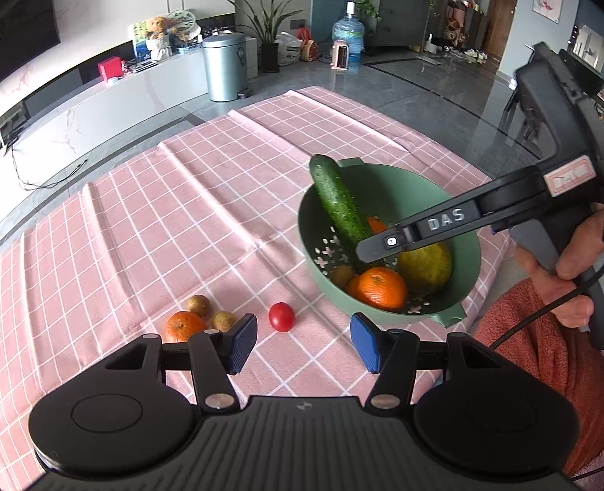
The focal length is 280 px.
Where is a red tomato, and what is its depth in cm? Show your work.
Location: (282, 316)
Opposite edges: (268, 315), (294, 318)
Apparent span = √((294 - 268)² + (318 - 315)²) = 26 px
True span ≈ 2.6 cm
Depth = focal length × true span / apparent span = 280 × 2.6 / 26 = 28.0 cm
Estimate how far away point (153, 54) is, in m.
1.207
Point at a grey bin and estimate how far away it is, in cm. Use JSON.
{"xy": [223, 50], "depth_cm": 119.1}
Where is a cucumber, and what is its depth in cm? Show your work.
Location: (334, 195)
Opposite edges: (323, 207), (350, 193)
Apparent span = √((350 - 323)² + (207 - 193)²) = 30 px
True span ≈ 3.1 cm
Depth = focal length × true span / apparent span = 280 × 3.1 / 30 = 28.9 cm
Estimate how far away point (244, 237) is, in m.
0.349
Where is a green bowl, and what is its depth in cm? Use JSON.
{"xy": [391, 193], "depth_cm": 34.4}
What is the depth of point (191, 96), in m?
1.466
